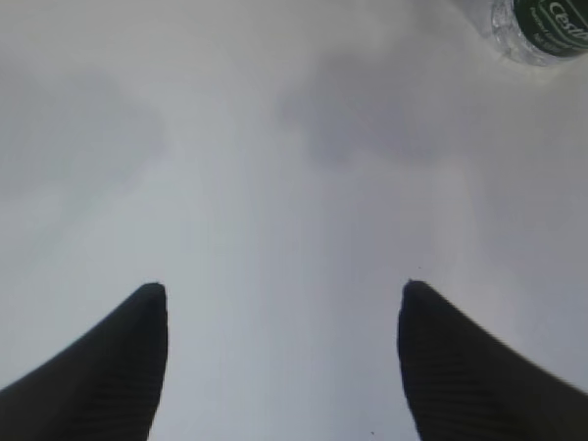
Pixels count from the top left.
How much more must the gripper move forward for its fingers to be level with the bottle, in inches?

6.3

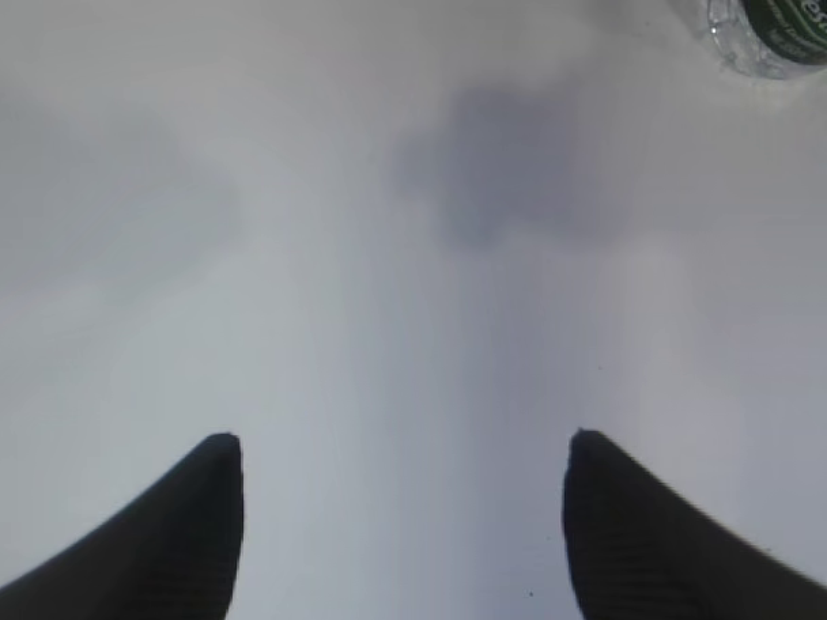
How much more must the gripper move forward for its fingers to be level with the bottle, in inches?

6.7

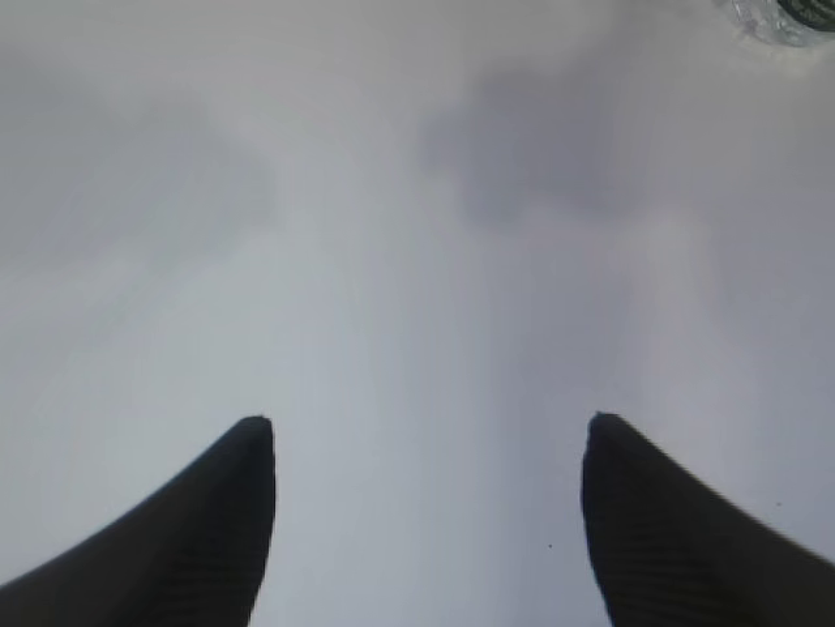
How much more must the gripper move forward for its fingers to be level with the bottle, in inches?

7.0

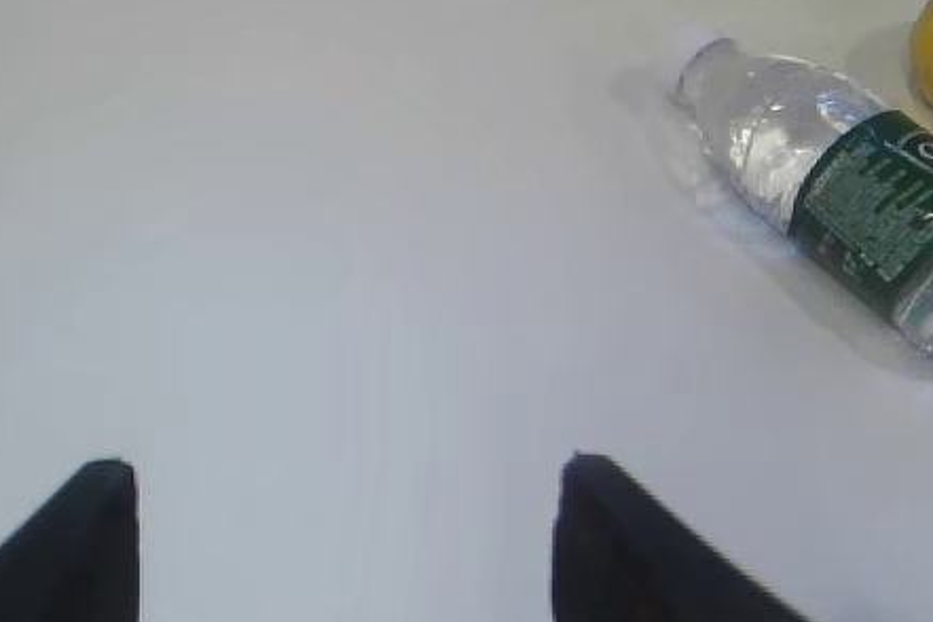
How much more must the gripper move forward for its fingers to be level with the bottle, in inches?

9.8

